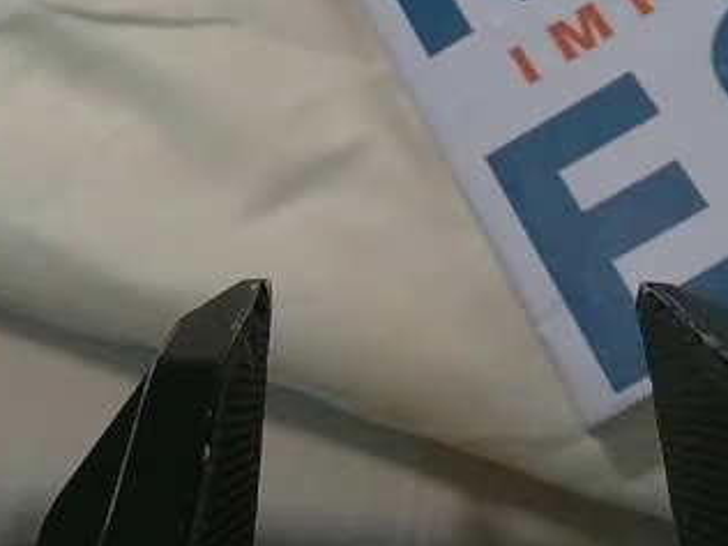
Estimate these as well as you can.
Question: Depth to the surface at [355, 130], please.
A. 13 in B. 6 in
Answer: B

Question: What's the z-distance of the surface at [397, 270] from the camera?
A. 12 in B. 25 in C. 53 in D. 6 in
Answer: D

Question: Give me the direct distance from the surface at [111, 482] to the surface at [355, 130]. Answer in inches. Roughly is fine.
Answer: 3 in

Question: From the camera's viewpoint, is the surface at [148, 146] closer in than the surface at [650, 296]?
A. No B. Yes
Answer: A

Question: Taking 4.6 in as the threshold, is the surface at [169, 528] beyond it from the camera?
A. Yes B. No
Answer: B

